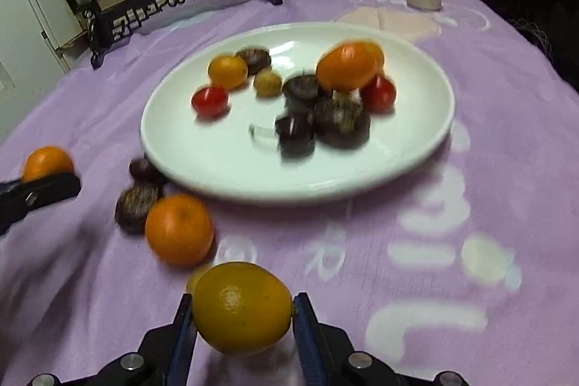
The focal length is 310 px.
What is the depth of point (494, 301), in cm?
12.2
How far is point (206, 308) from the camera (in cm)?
10.4
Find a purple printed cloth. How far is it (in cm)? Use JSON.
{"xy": [453, 247], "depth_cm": 14.7}
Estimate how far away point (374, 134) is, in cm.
20.6
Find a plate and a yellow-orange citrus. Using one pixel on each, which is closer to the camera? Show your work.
Plate: at (200, 161), depth ≈ 22.6 cm
Yellow-orange citrus: at (242, 308), depth ≈ 10.1 cm
Depths: 10.1 < 22.6
Closer to the camera: yellow-orange citrus
